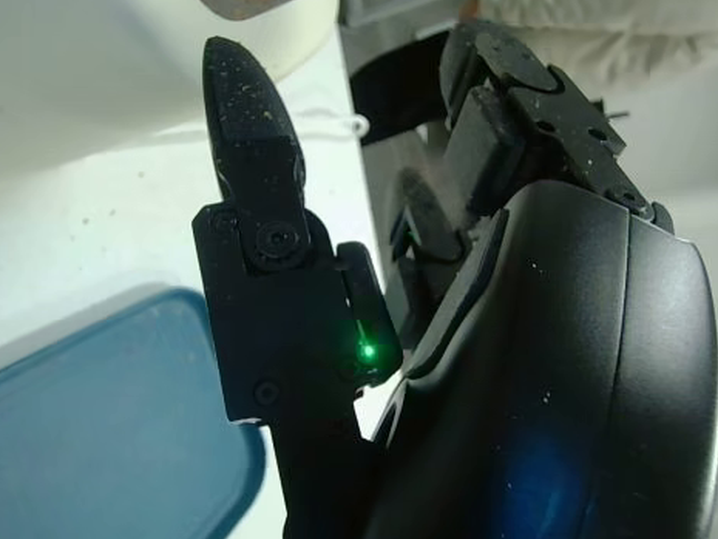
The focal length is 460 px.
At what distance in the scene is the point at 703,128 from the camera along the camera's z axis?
2540 mm

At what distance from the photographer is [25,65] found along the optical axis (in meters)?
0.121

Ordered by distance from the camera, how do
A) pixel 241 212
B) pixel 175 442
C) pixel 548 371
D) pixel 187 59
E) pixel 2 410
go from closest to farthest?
1. pixel 548 371
2. pixel 241 212
3. pixel 187 59
4. pixel 2 410
5. pixel 175 442

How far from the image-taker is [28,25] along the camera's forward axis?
10.9 cm

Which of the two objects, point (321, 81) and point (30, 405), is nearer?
point (30, 405)

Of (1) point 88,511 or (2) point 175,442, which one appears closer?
(1) point 88,511

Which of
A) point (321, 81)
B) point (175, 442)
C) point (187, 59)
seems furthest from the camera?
point (321, 81)

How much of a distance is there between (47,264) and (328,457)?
21.9 centimetres

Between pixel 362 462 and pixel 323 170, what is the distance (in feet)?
1.403

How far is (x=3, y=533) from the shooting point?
200 mm

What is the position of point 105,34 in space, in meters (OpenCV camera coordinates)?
(-0.057, -0.053, 0.110)

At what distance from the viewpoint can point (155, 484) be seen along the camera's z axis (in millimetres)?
268

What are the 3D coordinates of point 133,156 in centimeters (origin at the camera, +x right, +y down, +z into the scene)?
(-13.0, -6.5, 27.9)

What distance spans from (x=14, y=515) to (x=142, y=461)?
6.5cm

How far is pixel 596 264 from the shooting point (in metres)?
0.069

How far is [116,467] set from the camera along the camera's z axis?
0.248 meters

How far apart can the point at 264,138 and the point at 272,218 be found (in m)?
0.016

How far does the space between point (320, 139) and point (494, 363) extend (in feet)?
1.450

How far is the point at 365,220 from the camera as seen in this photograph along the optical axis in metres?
0.555

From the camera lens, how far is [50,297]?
0.755 feet

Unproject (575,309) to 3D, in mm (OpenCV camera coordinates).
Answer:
(31, 6, 65)

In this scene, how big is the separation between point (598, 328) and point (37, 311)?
24.5cm
